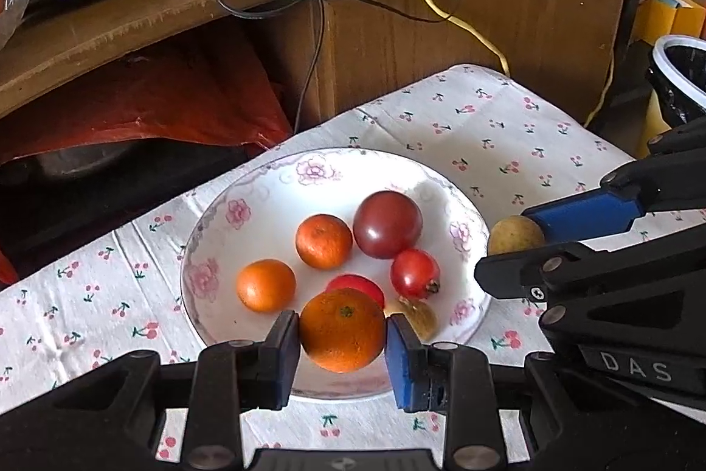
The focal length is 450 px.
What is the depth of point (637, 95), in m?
0.691
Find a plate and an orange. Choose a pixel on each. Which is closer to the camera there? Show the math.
Plate: at (253, 221), depth ≈ 30.2 cm
Orange: at (340, 326), depth ≈ 14.2 cm
Comparison: 14.2 < 30.2
Answer: orange
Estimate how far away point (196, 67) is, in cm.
43.7
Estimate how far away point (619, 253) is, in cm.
10.4
